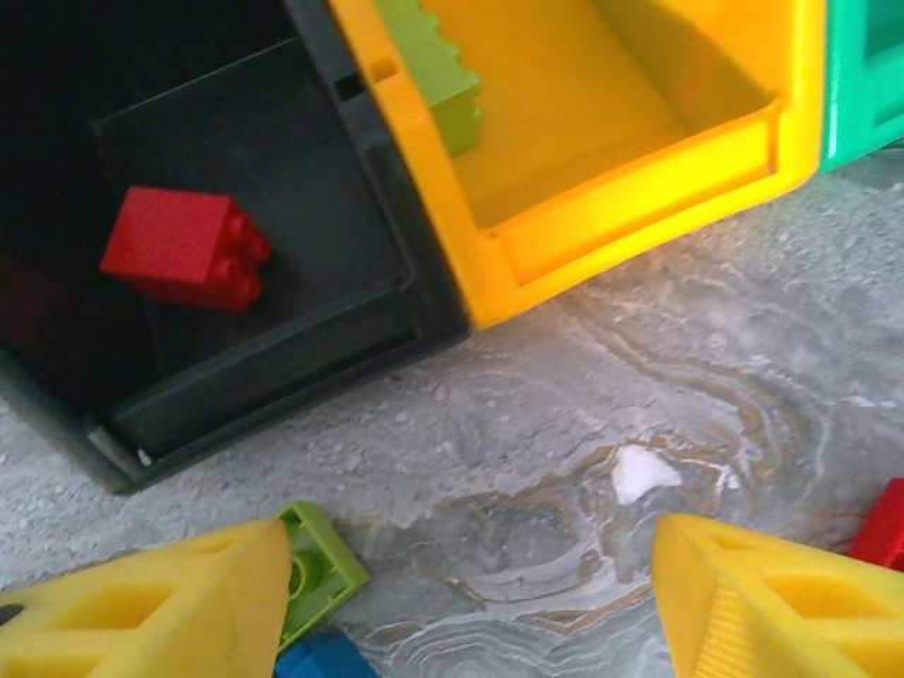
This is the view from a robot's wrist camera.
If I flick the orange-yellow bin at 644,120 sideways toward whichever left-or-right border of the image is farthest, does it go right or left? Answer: left
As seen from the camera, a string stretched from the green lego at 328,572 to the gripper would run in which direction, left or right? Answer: right
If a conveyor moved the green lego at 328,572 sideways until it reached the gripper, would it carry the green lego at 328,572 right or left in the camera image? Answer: right
